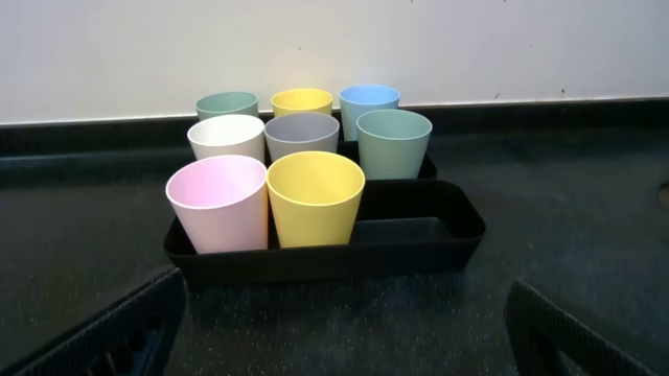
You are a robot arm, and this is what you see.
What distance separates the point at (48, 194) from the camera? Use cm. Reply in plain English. Estimated at 42.9 cm.
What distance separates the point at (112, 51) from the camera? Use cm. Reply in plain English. Estimated at 45.4 cm.
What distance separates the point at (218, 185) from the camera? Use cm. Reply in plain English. Estimated at 30.2 cm.
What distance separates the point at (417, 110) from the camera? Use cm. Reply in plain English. Estimated at 51.0 cm.
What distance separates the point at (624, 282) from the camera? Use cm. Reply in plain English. Estimated at 29.0 cm.
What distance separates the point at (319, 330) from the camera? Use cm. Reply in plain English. Estimated at 25.8 cm.
